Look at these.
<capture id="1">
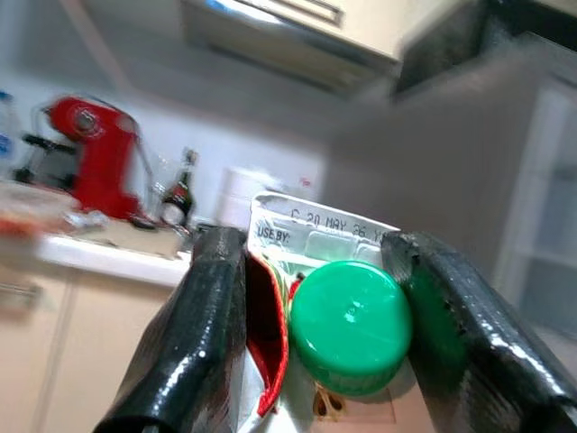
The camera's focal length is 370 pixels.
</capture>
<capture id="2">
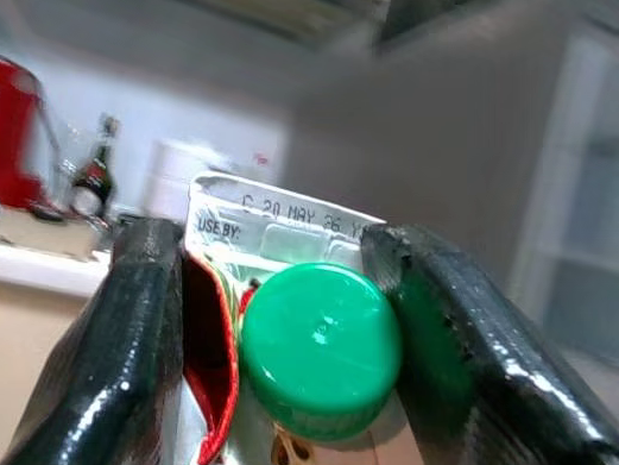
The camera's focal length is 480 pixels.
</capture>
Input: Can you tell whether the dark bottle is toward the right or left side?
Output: Left.
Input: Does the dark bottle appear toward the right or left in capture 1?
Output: Left.
